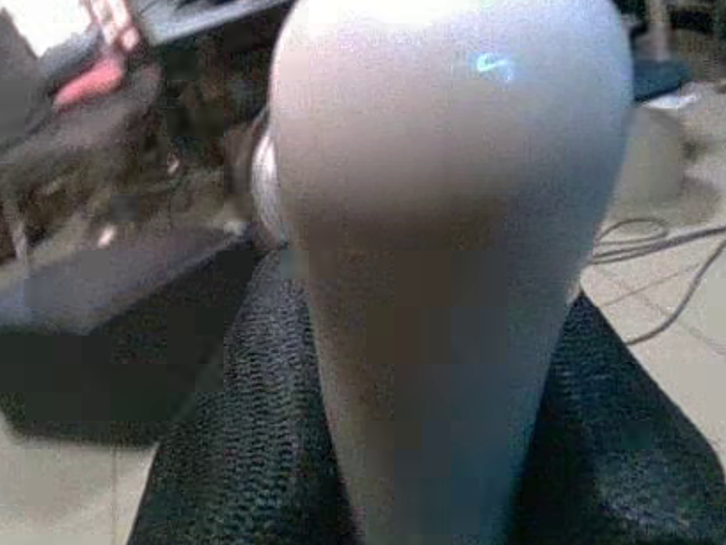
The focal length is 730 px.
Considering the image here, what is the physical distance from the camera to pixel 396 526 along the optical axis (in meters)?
0.064

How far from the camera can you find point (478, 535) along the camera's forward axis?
6.6 cm

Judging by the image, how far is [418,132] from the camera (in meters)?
0.057

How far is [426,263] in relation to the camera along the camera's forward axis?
0.061 meters

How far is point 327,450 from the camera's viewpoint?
63 mm

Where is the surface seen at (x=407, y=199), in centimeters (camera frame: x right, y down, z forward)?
(0.4, -0.6, 5.9)

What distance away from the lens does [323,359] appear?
0.057m

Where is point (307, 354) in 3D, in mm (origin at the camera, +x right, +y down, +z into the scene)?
(-5, 7, 65)

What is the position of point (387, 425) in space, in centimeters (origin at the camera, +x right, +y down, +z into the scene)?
(0.2, 1.2, 5.7)

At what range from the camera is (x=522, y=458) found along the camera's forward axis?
0.062 metres

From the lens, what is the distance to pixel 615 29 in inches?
2.54

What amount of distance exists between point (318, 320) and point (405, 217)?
11 mm

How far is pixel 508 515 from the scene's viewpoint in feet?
0.220

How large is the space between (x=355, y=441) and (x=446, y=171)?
0.075 ft
